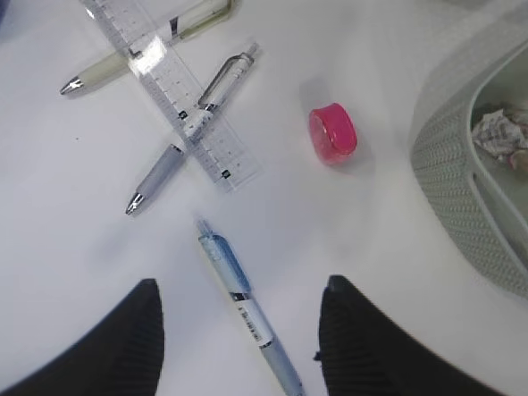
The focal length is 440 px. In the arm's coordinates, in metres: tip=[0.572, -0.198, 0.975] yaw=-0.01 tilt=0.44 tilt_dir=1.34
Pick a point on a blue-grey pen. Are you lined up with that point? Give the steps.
Blue-grey pen: at (215, 245)
Going straight down, the gripper lands at: (208, 234)
Offset right in the image ≈ 0.005 m
Offset up in the image ≈ -0.007 m
Image right, in the arm's axes = (cos(yaw), sin(yaw)) = (cos(-0.01), sin(-0.01)) = (1.000, -0.010)
Image up, in the arm's axes = (-sin(yaw), cos(yaw)) = (0.010, 1.000)
Move = offset right * image right + offset up * image up = 0.005 * (1.000, -0.010) + (-0.007) * (0.010, 1.000) = (0.005, -0.007) m
Goal = tip + move = (0.572, -0.198) + (0.005, -0.007) = (0.577, -0.205) m
Length of the move = sqrt(0.005^2 + (-0.007)^2) = 0.009 m
Lined up (within 0.02 m)? 0.009 < 0.02, so yes
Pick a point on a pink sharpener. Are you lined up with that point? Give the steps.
Pink sharpener: at (332, 130)
Going straight down, the gripper lands at: (208, 234)
Offset right in the image ≈ 0.080 m
Offset up in the image ≈ 0.069 m
Image right, in the arm's axes = (cos(yaw), sin(yaw)) = (cos(-0.01), sin(-0.01)) = (1.000, -0.010)
Image up, in the arm's axes = (-sin(yaw), cos(yaw)) = (0.010, 1.000)
Move = offset right * image right + offset up * image up = 0.080 * (1.000, -0.010) + 0.069 * (0.010, 1.000) = (0.081, 0.068) m
Goal = tip + move = (0.572, -0.198) + (0.081, 0.068) = (0.653, -0.130) m
Length of the move = sqrt(0.081^2 + 0.068^2) = 0.106 m
Lined up (within 0.02 m)? 0.106 >= 0.02, so no
